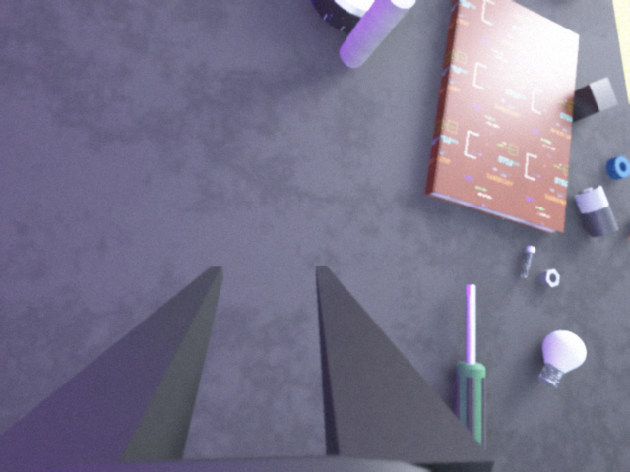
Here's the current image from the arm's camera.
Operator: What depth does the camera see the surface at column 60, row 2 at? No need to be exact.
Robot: 0.30 meters
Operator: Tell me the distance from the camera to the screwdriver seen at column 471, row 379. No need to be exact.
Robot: 0.35 meters
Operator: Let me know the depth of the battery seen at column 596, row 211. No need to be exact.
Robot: 0.43 meters
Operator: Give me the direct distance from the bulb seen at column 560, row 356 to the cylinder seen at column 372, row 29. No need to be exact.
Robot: 0.34 meters
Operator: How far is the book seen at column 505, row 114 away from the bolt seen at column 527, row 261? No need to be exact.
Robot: 0.15 meters
